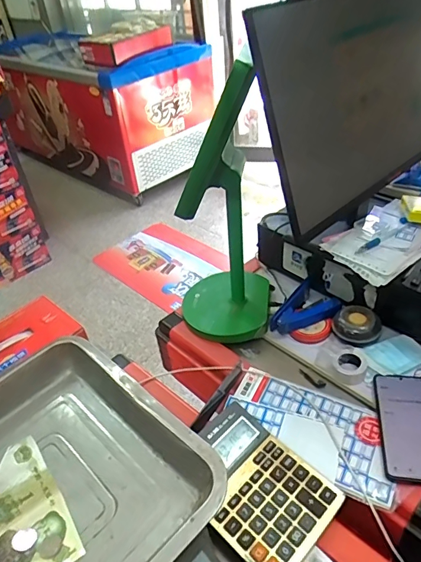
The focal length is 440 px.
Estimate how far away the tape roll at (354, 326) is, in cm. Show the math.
Edge pixels: (332, 326), (381, 326)
True size ≈ 8.1 cm
Size in the image = 381 - 332 = 49 px
Distance = focal length * true size / size in the image = 440 * 8.1 / 49 = 72.7 cm
